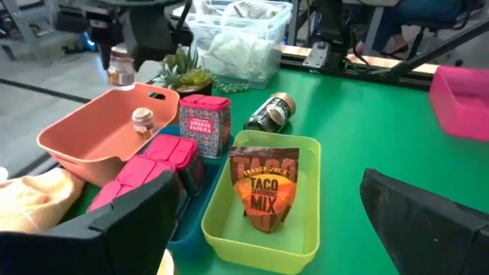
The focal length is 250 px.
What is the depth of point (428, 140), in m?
0.47
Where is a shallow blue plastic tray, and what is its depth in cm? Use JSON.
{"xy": [187, 245], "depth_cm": 26.4}
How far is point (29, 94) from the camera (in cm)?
240.0
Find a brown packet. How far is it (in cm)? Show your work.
Pixel: (263, 165)
Opposite edges: (234, 189), (295, 189)
Size in pixels = 295 - 234 = 61 px
Real size ~ 7.3 cm
Depth = focal length * real size / size in pixels = 250 * 7.3 / 61 = 29.9 cm
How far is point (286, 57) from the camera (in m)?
0.76
